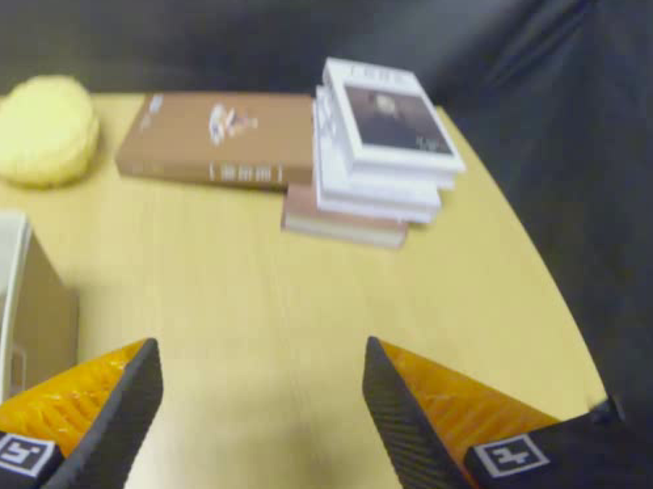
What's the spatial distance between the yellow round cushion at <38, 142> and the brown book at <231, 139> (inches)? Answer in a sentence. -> The actual distance between the yellow round cushion at <38, 142> and the brown book at <231, 139> is close to 10.0 inches.
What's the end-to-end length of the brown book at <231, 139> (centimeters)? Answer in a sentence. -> Along its longest axis, the brown book at <231, 139> measures 26.2 centimeters.
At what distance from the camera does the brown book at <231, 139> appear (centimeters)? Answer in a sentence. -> The estimated depth of the brown book at <231, 139> from the camera is 57.5 centimeters.
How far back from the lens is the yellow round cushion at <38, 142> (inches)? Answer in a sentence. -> Seen from the camera, the yellow round cushion at <38, 142> lies at a depth of 18.5 inches.
